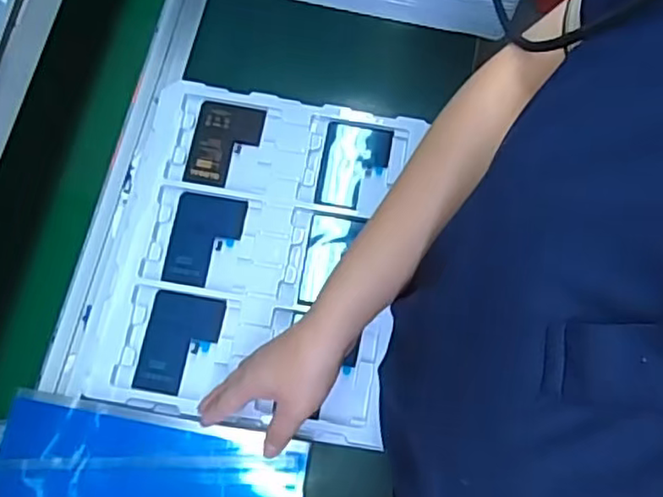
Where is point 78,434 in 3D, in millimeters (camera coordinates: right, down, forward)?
(-212, 156, 543)

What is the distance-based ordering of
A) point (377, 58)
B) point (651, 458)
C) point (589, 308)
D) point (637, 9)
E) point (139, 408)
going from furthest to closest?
point (377, 58), point (139, 408), point (637, 9), point (589, 308), point (651, 458)

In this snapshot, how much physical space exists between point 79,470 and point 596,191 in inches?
18.74

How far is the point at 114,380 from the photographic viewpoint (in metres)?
0.573

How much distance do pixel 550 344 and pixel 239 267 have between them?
41.1cm

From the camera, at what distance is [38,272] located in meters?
0.847

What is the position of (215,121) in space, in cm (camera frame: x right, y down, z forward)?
(-11.6, -12.7, 64.8)

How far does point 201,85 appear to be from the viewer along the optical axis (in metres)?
0.647

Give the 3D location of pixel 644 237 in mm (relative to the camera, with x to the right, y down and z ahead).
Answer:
(102, -4, 208)

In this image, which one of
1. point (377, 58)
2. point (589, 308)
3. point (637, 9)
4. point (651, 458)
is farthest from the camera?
point (377, 58)

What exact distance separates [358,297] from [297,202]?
0.209m

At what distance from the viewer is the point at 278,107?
649mm

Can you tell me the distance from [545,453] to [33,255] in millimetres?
773

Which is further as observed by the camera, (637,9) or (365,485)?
(365,485)

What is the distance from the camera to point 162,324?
59.6 centimetres

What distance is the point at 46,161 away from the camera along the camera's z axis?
32.16 inches

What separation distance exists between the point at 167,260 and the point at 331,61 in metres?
0.296

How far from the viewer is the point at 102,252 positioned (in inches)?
24.78

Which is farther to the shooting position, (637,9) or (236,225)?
(236,225)

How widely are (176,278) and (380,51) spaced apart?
1.090 feet

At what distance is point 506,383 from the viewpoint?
245 millimetres

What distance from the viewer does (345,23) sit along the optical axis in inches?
27.61

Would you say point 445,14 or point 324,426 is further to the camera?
point 445,14
